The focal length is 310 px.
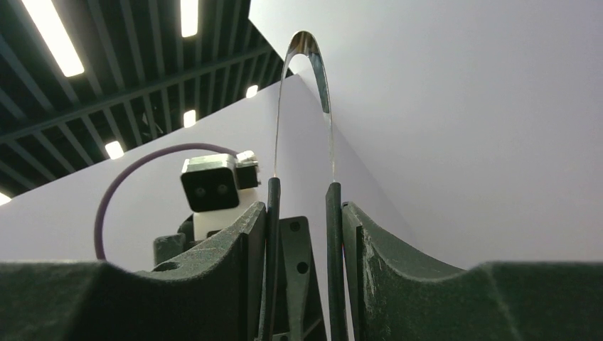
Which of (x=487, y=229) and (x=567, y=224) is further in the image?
(x=487, y=229)

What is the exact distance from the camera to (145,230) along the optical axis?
759mm

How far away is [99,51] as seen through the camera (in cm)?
234.5

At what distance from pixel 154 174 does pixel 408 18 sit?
723mm

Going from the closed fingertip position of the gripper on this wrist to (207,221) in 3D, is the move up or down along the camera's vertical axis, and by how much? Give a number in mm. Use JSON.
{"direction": "down", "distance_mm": 23}

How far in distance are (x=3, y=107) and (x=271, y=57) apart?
257.5 centimetres

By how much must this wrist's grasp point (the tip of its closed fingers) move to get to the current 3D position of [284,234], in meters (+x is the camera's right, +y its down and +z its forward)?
(-0.015, 0.028, 0.078)

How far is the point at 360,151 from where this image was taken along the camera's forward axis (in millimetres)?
1000

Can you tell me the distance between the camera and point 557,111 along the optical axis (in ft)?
1.685

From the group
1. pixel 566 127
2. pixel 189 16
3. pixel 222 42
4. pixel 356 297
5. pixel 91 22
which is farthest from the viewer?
pixel 222 42

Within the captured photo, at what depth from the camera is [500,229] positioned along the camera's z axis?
70.3 cm

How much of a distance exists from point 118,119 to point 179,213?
2.774 m

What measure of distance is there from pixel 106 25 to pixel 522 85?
2.664 metres

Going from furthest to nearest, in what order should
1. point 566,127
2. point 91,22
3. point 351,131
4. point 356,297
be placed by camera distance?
point 91,22 → point 351,131 → point 566,127 → point 356,297

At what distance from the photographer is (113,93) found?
2.735m

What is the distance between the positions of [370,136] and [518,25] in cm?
47.3

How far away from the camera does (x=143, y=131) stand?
11.117 feet

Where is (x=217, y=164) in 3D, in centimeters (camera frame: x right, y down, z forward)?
(-7.2, -0.9, 24.7)

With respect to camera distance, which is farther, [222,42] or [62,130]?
[222,42]

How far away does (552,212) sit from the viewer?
594 mm

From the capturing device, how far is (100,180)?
77.0cm

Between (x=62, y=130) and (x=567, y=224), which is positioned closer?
(x=567, y=224)

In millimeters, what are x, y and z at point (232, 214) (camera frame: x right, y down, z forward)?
(-64, 33, 263)

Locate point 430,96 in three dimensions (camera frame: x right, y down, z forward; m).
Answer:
(0.279, -0.179, 0.698)

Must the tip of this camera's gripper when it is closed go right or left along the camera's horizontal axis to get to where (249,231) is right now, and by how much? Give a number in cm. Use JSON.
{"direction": "left", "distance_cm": 1.8}

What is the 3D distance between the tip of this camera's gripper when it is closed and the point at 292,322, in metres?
0.080

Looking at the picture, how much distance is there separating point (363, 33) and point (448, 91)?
264mm
